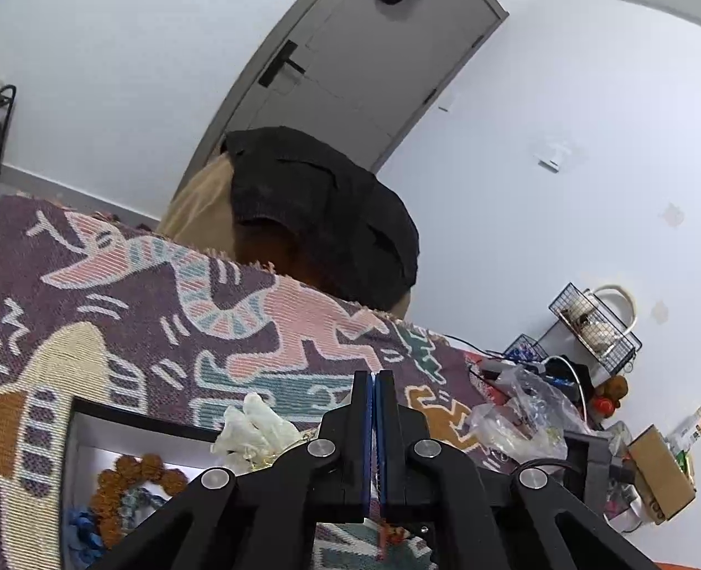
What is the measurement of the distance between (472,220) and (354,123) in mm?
777

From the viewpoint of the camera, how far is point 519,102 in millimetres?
1169

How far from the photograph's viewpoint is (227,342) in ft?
1.058

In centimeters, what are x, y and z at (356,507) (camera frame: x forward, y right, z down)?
(6.5, 0.1, 5.0)

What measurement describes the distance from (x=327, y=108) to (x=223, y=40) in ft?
1.959

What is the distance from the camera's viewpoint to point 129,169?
126.1 cm

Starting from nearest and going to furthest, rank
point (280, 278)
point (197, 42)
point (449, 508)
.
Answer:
point (449, 508) → point (280, 278) → point (197, 42)

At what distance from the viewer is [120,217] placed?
137.9 centimetres

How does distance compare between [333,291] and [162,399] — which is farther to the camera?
[333,291]

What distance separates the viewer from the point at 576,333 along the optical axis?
73.4 centimetres

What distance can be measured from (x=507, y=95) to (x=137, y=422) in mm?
1625

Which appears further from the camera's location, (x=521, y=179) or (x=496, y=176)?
(x=496, y=176)

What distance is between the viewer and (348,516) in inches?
2.60

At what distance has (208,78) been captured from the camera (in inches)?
45.61

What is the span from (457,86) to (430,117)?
0.229m

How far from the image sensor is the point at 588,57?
3.023 ft

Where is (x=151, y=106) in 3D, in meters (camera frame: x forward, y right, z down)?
(1.128, -0.862, -0.761)
